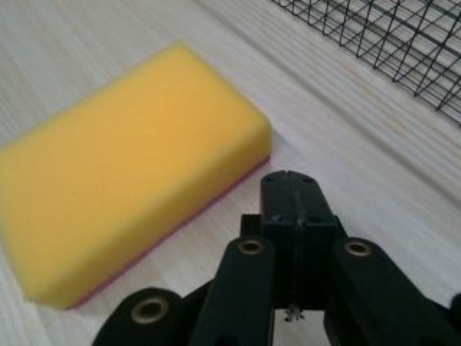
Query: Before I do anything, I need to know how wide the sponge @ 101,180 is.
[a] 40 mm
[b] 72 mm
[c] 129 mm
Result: [b]
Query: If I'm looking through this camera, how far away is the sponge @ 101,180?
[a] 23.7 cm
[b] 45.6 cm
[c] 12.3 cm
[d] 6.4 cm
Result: [c]
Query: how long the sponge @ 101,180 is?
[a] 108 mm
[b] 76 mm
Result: [a]
